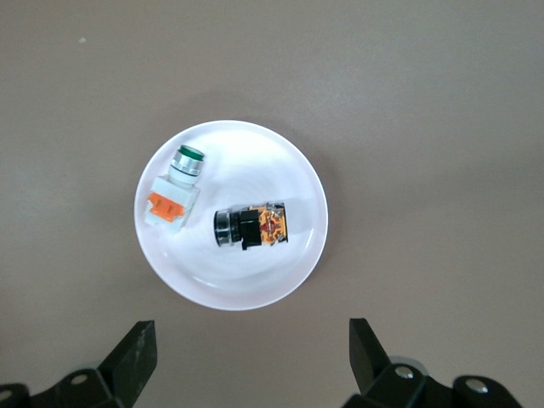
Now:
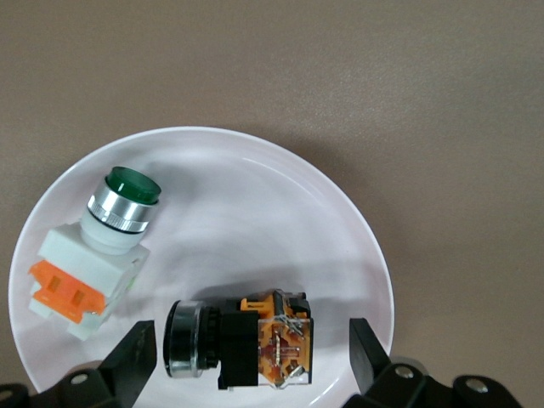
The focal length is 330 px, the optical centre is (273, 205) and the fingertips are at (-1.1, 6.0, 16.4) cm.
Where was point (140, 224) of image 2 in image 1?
[197, 171]
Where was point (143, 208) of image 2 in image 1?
[197, 162]
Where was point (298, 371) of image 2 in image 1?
[281, 235]
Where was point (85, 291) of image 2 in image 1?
[174, 206]
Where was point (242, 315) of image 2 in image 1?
[250, 211]
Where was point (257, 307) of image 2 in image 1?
[257, 208]
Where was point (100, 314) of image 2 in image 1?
[181, 217]
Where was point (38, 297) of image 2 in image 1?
[151, 211]
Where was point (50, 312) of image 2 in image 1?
[157, 218]
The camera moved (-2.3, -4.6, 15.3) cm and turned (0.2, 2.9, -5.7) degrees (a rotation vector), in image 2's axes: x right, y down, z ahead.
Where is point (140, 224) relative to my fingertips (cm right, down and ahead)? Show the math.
Same point in image 1: (197, 171)
Lens distortion: small
With the camera's turn undone = (197, 171) rotated by (-0.2, -2.9, 5.7) degrees = (183, 163)
Parallax in y = 163 - 224 = -61 px
Pixels from centre = 163 - 205 = -42 px
Depth = (focal length × move down - pixels from centre × move ahead) / parallax = (330 × (-4.6) - (-42) × 15.3) / (-61) = (-1518 - (-642.6)) / (-61) = -875.4 / (-61) = 14.4 cm
Right of the camera = (x - centre x) × depth / focal length = (140 - 273) × 14.4 / 330 = -5.8 cm
Down from the camera = (y - centre y) × depth / focal length = (224 - 205) × 14.4 / 330 = 0.8 cm
Offset = (right, down, depth) - fingertips = (-5.8, 0.8, 14.4) - (-1.1, 6.0, 16.4) = (-4.7, -5.2, -2.0) cm
Between the fingers? no
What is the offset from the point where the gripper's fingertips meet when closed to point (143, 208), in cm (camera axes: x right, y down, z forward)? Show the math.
Same point in image 1: (197, 162)
Lens distortion: small
With the camera's turn undone = (197, 162) rotated by (-0.2, -2.9, 5.7) degrees = (184, 154)
Parallax in y = 154 - 208 = -54 px
Pixels from centre = 154 - 205 = -51 px
Depth = (focal length × move down - pixels from centre × move ahead) / parallax = (330 × (-4.6) - (-51) × 15.3) / (-54) = (-1518 - (-780.3)) / (-54) = -737.7 / (-54) = 13.7 cm
Right of the camera = (x - centre x) × depth / focal length = (143 - 273) × 13.7 / 330 = -5.4 cm
Down from the camera = (y - centre y) × depth / focal length = (208 - 205) × 13.7 / 330 = 0.1 cm
Offset = (right, down, depth) - fingertips = (-5.4, 0.1, 13.7) - (-1.1, 6.0, 16.4) = (-4.3, -5.9, -2.7) cm
Between the fingers? no
